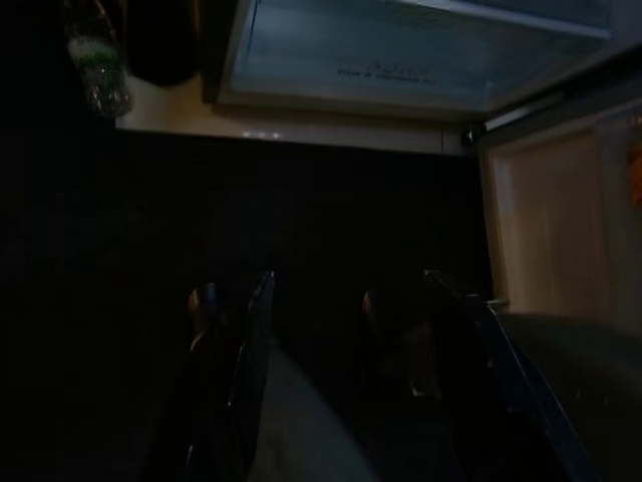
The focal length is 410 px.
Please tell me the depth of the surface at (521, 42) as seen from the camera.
Around 52.9 centimeters.
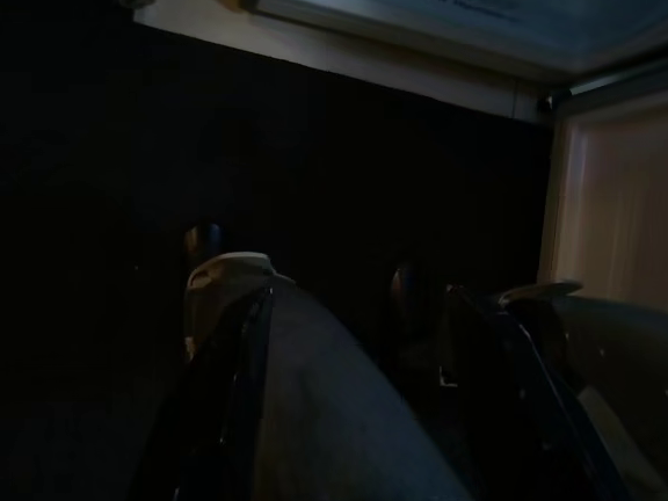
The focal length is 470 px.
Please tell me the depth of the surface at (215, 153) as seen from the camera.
Around 62.6 centimeters.
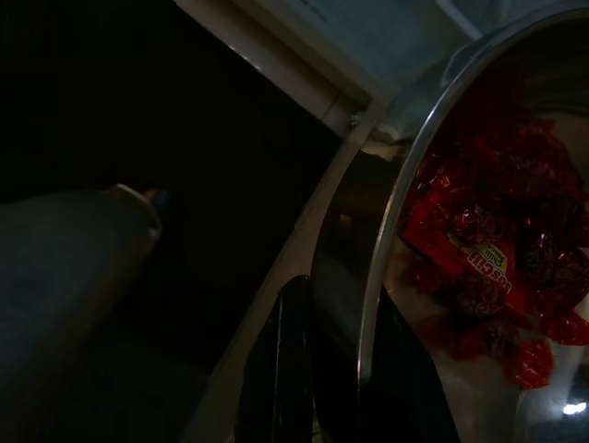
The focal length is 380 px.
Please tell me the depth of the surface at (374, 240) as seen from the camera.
Around 6.6 centimeters.
